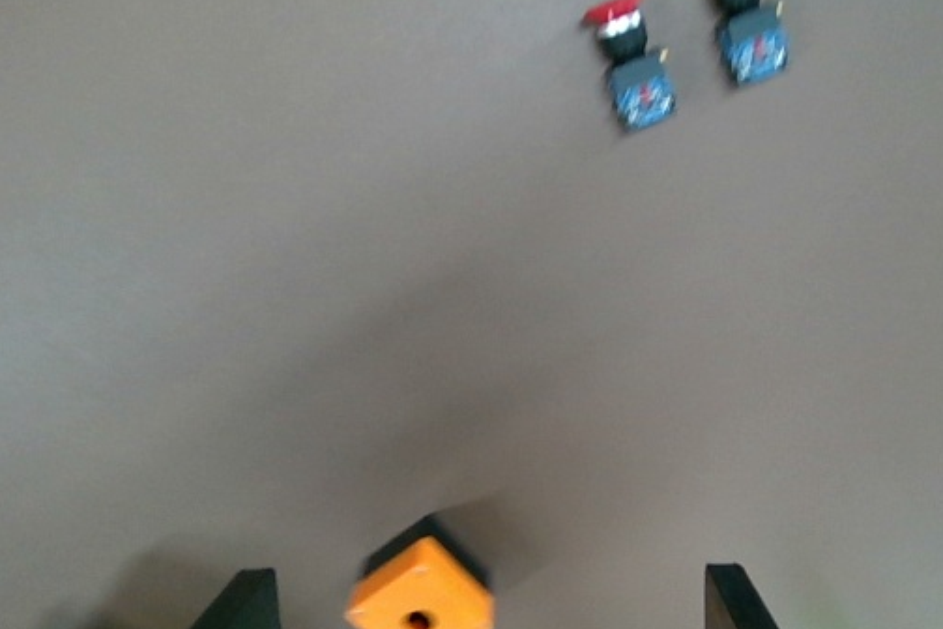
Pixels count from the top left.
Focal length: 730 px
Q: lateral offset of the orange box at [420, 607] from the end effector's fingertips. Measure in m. 0.072 m to the left.
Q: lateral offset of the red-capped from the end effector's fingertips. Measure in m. 0.064 m to the right.
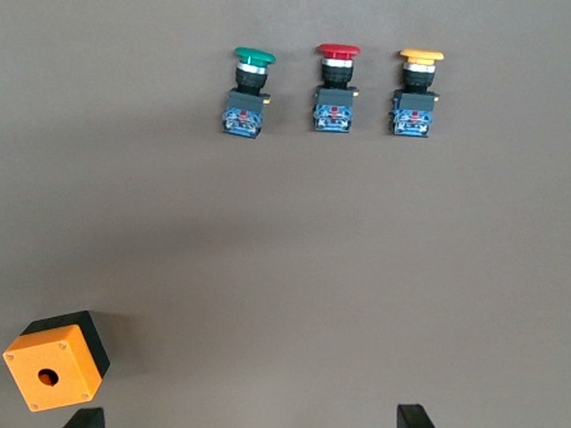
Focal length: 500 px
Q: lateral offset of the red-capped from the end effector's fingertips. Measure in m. 0.058 m to the right.
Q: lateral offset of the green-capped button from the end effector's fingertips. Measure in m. 0.016 m to the left.
